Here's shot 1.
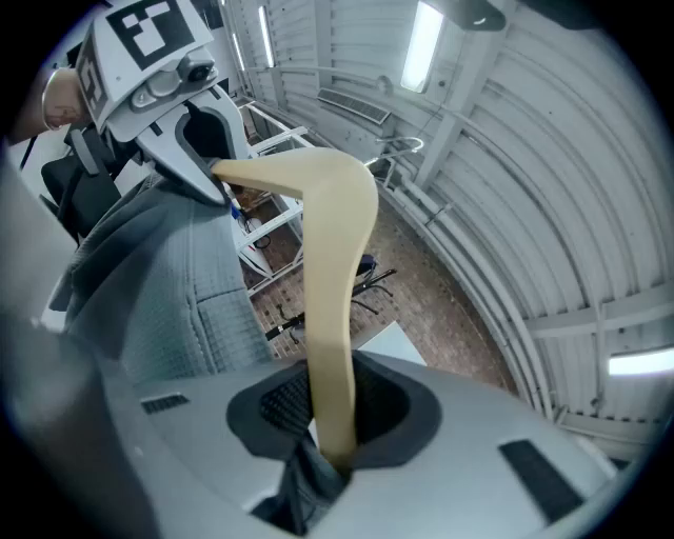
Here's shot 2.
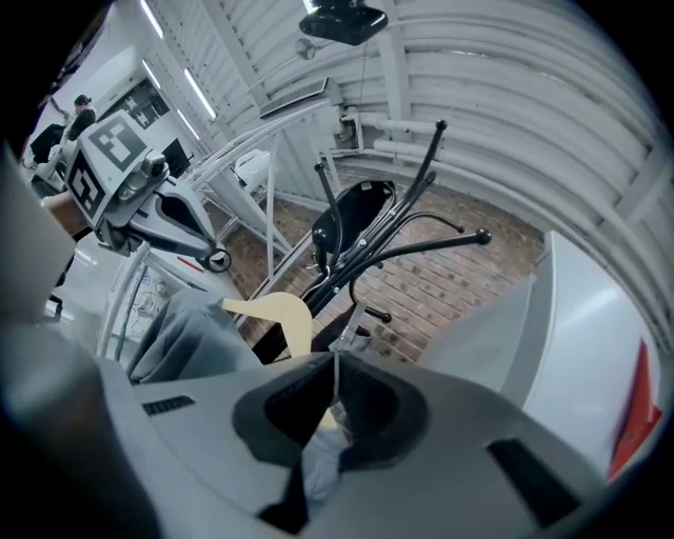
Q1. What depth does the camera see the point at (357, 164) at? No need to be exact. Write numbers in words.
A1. one hundred thirty-nine centimetres

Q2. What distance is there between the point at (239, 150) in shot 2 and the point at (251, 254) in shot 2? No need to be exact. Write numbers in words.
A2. eighty-six centimetres

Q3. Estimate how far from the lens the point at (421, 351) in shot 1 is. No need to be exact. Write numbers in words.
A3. one hundred twenty-five centimetres

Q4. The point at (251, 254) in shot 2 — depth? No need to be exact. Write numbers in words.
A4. one hundred sixteen centimetres

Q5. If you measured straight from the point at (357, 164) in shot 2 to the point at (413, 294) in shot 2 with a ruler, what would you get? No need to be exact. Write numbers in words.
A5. one hundred thirty-four centimetres

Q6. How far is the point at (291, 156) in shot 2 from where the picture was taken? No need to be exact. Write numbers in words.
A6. eighty-three centimetres

